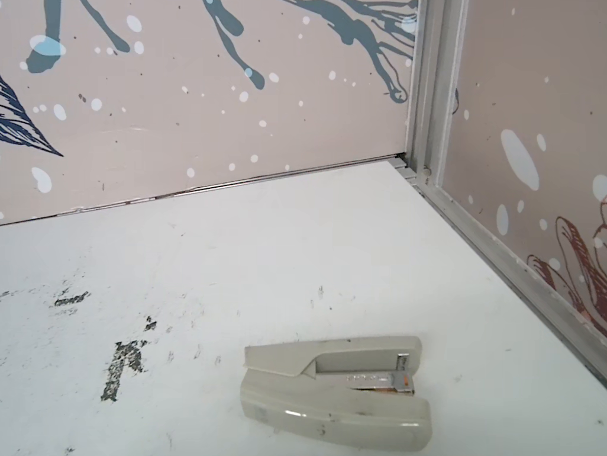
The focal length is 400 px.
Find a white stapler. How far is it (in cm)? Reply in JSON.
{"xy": [332, 389], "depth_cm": 21.0}
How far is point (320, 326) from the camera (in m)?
0.28
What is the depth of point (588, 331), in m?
0.32
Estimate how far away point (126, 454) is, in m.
0.22
